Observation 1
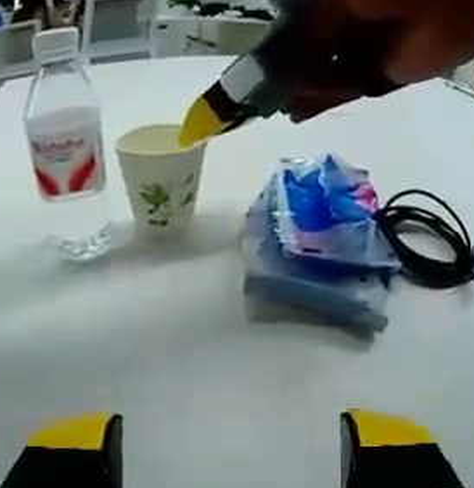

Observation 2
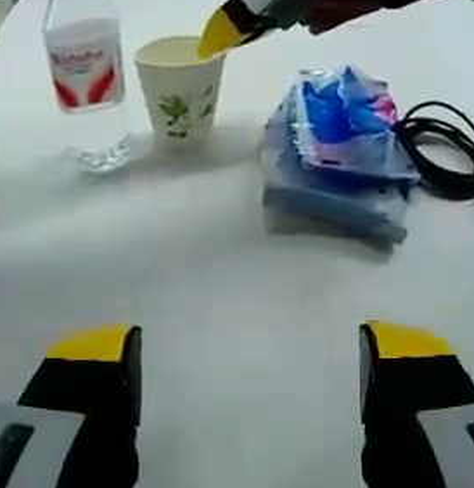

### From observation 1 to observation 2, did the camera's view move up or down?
down

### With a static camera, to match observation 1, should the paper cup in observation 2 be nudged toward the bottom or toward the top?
toward the bottom

